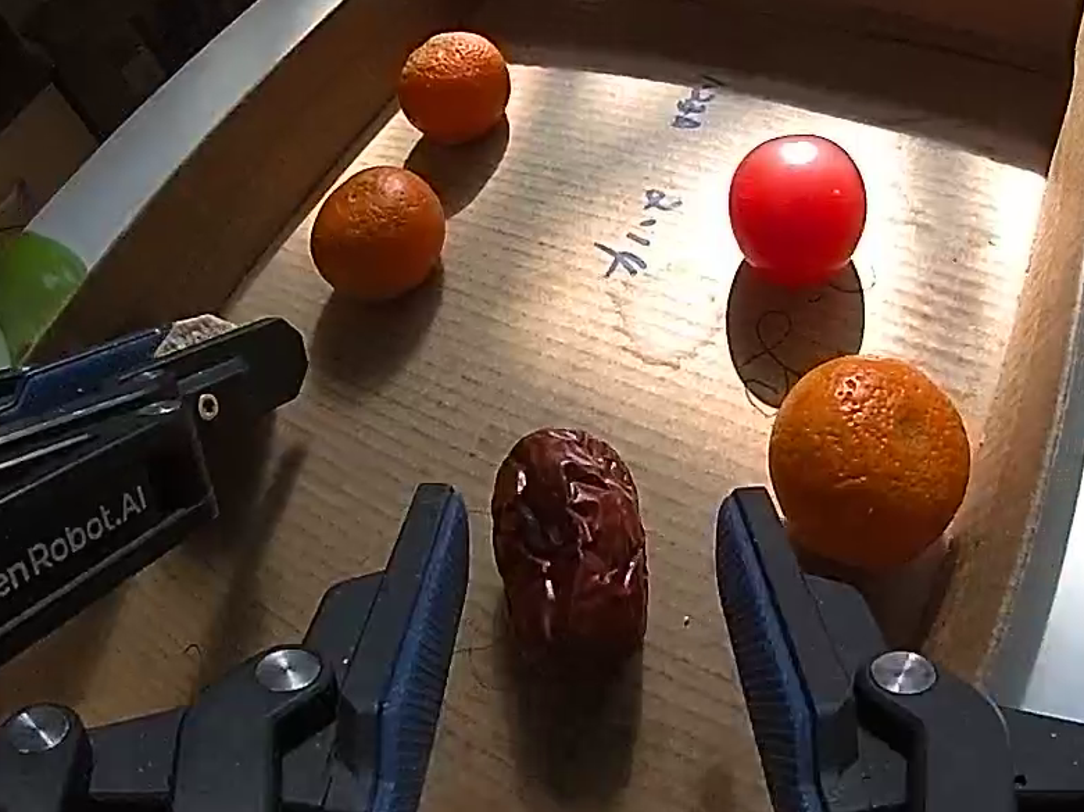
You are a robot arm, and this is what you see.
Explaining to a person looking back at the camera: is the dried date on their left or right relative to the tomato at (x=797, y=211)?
right
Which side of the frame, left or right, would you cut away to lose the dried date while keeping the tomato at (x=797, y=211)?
left
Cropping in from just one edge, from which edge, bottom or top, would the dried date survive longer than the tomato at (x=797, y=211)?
top
